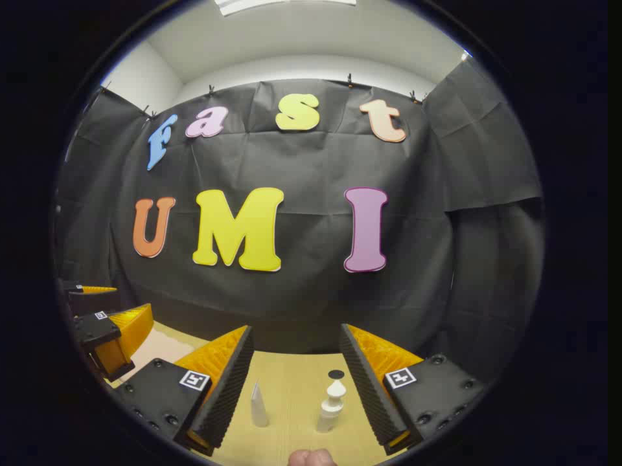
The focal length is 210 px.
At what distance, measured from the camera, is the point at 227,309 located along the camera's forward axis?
2.400 ft

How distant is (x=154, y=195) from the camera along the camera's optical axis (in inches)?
33.02

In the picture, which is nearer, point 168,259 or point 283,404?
point 283,404

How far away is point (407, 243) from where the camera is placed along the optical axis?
780 mm

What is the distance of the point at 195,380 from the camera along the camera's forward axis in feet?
0.18

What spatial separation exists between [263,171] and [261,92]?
559mm

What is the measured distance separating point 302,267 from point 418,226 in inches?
19.92

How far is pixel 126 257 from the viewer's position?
804 mm

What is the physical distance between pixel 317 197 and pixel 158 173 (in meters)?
0.83

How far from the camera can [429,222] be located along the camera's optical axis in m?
0.81

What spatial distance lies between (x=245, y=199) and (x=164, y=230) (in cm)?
43.0

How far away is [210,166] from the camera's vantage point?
0.82 metres

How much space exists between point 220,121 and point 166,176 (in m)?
0.41

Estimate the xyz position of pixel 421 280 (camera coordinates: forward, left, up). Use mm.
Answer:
(782, -465, -210)

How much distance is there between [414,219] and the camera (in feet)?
2.62

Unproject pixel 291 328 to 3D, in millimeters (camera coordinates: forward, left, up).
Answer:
(721, 66, -403)

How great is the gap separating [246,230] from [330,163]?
42.8cm

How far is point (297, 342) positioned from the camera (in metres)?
0.72

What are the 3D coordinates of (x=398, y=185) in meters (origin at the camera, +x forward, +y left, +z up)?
(0.771, -0.345, 0.217)

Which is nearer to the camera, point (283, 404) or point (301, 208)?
point (283, 404)

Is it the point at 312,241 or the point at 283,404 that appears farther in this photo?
the point at 312,241
